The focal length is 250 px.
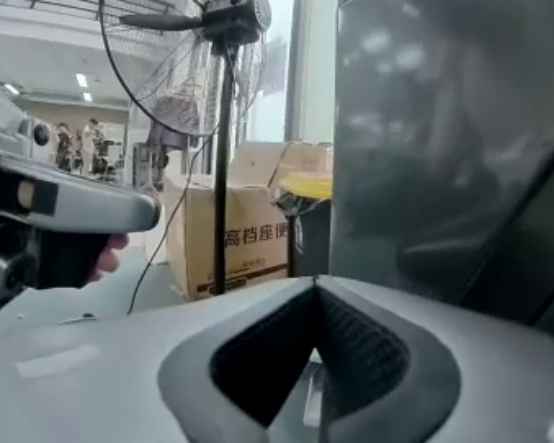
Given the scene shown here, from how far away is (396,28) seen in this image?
0.306 feet

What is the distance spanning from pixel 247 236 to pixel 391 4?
3.348 feet

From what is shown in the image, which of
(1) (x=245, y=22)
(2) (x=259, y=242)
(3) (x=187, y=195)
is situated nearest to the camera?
(1) (x=245, y=22)

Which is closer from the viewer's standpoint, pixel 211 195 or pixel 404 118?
pixel 404 118

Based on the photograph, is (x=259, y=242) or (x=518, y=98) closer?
(x=518, y=98)

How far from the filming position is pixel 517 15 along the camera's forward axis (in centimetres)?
5.4

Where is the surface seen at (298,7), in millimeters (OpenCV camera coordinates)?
(110, -1520, 1354)

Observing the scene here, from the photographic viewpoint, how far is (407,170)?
110 millimetres

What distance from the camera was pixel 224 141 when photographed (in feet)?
2.285

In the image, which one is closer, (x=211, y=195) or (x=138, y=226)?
(x=138, y=226)

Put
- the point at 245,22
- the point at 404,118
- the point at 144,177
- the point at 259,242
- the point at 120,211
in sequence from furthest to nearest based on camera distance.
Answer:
the point at 144,177
the point at 259,242
the point at 245,22
the point at 120,211
the point at 404,118

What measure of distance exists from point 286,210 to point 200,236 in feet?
1.357

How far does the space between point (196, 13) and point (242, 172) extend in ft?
2.617

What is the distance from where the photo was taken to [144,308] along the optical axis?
0.945 m

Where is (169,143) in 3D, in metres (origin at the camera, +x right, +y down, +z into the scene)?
(-1.286, -0.864, 2.738)

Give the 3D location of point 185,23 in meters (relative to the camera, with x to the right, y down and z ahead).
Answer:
(-0.282, -0.535, 0.546)

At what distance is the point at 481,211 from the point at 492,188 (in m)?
0.012

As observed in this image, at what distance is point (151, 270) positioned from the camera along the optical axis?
1.244 m

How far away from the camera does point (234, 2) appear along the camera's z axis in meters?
0.515

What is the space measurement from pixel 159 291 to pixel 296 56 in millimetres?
1606

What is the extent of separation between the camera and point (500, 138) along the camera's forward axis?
7.8 centimetres

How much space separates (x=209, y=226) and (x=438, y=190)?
0.930 m

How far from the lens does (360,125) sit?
0.124 metres
